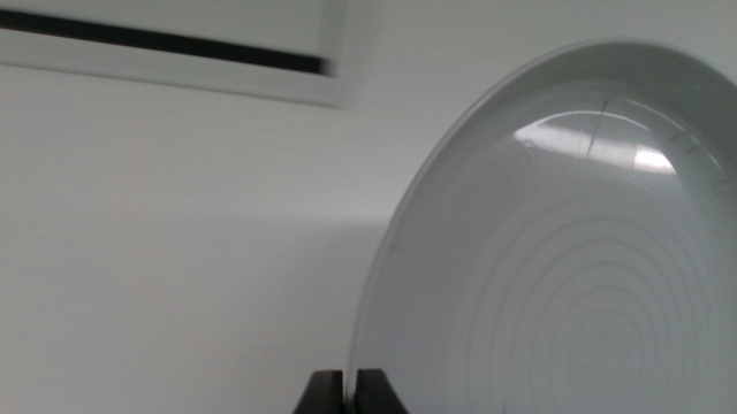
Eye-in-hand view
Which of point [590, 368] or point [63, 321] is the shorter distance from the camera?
Out of point [590, 368] and point [63, 321], closest to the camera is point [590, 368].
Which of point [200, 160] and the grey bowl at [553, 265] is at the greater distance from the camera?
Of point [200, 160] and the grey bowl at [553, 265], the one farther from the camera is point [200, 160].
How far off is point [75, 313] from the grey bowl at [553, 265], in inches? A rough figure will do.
The direct distance between the grey bowl at [553, 265] and point [75, 313] works out to 8 inches.
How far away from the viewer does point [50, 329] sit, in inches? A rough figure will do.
The camera depth at point [50, 329] is 8 inches.
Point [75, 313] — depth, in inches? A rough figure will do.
The camera depth at point [75, 313] is 9 inches.
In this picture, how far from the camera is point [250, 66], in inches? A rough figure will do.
Point [250, 66] lies at roughly 10 inches from the camera.
